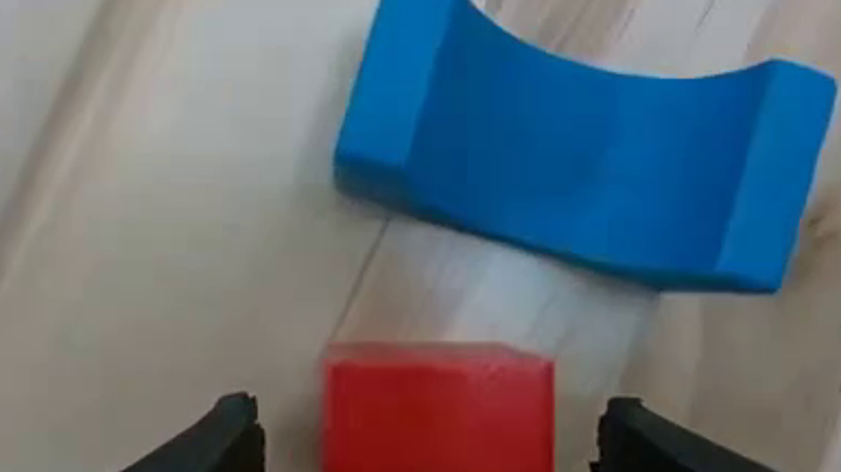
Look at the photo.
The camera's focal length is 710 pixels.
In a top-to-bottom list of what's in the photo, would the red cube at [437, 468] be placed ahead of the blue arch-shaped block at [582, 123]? no
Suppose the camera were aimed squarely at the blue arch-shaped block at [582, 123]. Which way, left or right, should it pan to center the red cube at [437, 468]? left
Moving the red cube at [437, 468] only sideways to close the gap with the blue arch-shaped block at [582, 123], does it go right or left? right
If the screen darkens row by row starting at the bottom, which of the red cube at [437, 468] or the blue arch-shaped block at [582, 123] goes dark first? the red cube
